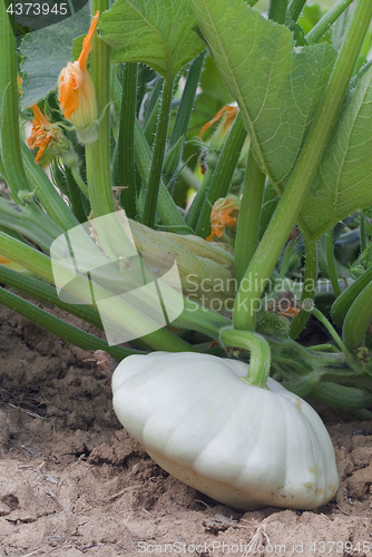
the squash stem at (255, 353)_width (m)	0.017
grip width for the green stalk at (127, 142) (m)	0.015
length of the white pattypan squash (m)	0.163
required jaw opening for the yellow squash flower at (80, 91) (m)	0.025
real distance the yellow squash flower at (80, 91) to the squash stem at (255, 353) (m)	0.219
max dimension of the yellow squash flower at (80, 91) (m)	0.090
